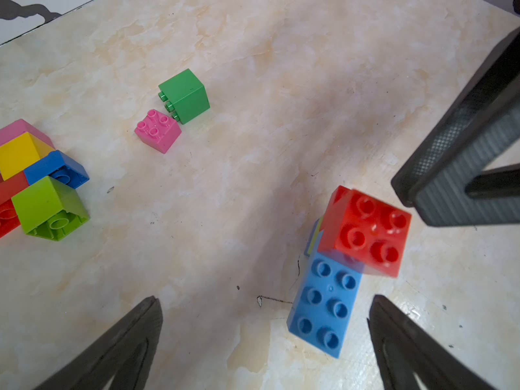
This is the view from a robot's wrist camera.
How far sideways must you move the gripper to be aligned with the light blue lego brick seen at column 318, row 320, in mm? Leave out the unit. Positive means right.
33

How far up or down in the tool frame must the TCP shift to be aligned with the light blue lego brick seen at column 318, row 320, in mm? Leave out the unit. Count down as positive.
35

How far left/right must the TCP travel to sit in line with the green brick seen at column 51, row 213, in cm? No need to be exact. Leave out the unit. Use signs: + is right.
-17

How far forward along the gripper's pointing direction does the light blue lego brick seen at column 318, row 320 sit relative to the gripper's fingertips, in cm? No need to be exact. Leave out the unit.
2

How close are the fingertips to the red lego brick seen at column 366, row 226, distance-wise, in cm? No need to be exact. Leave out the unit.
7

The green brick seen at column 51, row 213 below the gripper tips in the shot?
no

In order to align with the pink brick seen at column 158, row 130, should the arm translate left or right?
left

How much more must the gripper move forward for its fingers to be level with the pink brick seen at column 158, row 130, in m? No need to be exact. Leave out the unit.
0.16

